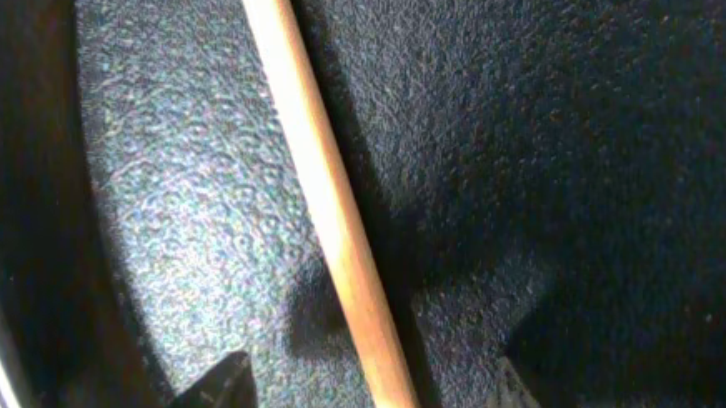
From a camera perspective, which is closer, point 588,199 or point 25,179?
point 588,199

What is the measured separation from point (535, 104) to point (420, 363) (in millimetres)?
52

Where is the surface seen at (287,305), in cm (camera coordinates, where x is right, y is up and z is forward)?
(-1.5, -2.0, 10.6)

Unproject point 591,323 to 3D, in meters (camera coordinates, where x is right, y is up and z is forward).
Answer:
(0.039, -0.020, 0.092)

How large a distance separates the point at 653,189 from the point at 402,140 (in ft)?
0.132

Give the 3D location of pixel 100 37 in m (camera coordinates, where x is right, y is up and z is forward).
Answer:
(-0.047, 0.030, 0.097)

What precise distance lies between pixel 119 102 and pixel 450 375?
0.080 m

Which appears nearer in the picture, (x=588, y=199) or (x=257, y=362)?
(x=588, y=199)

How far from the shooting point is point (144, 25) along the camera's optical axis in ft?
0.309

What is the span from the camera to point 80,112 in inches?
4.06

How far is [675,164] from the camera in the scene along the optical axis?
3.21 inches

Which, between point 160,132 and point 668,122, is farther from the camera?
point 160,132

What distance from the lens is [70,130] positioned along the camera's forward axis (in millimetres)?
104

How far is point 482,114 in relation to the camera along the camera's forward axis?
8.6 centimetres

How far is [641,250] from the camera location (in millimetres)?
86

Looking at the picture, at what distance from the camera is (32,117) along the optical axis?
104 millimetres

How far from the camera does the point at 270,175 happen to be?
98mm

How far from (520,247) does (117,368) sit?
88 mm

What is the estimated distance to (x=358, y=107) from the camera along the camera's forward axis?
0.294 ft
